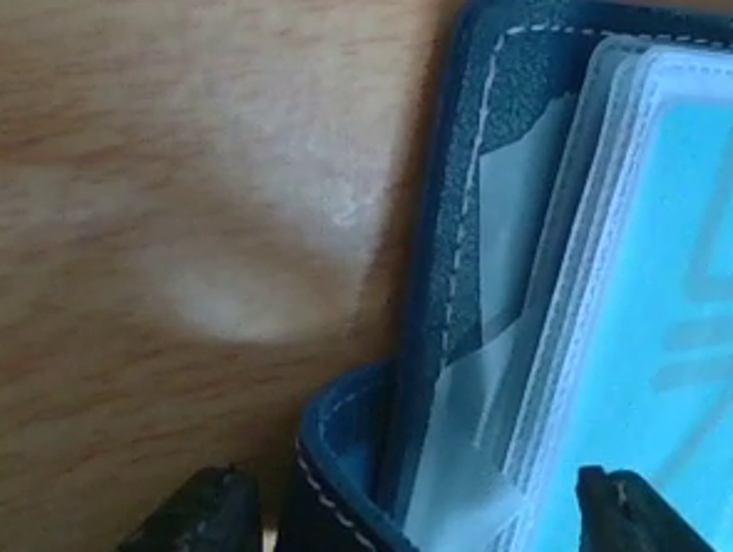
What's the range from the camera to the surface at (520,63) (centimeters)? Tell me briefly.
In camera coordinates, the surface at (520,63) has a depth of 9.3 cm.
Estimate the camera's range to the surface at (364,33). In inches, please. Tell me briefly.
From the viewpoint of this photo, the surface at (364,33) is 3.5 in away.
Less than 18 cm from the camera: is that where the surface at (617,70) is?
yes
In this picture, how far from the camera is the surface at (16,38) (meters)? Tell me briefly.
The surface at (16,38) is at a depth of 0.073 m.
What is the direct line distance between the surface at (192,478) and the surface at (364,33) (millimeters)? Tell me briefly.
A string stretched from the surface at (192,478) to the surface at (364,33) would measure 44 mm.
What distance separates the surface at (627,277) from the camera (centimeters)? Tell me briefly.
Looking through the camera, the surface at (627,277) is about 10.3 cm away.
